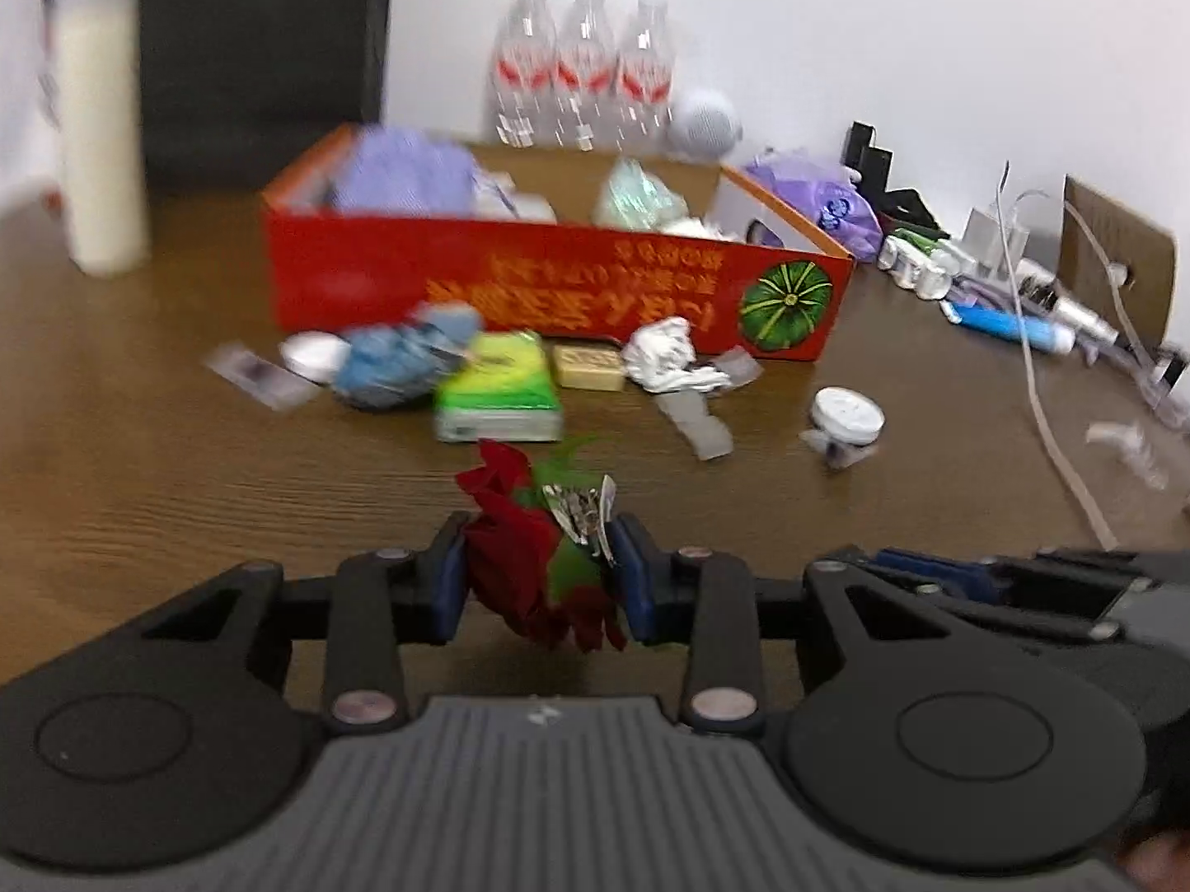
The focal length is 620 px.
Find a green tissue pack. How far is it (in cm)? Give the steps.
Location: (495, 391)
Edge pixels: (440, 387), (557, 387)
Span in the image = 557 − 440 = 117 px
True span ≈ 5.0 cm
Depth = focal length × true span ÷ span in the image = 620 × 5.0 ÷ 117 = 26.5 cm
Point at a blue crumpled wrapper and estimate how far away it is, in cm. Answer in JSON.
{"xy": [401, 360], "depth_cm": 25.4}
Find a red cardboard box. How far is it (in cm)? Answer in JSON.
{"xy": [549, 284], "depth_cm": 31.1}
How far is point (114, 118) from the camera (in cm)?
31.6
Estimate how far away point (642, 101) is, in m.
0.585
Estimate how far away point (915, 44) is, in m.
0.610
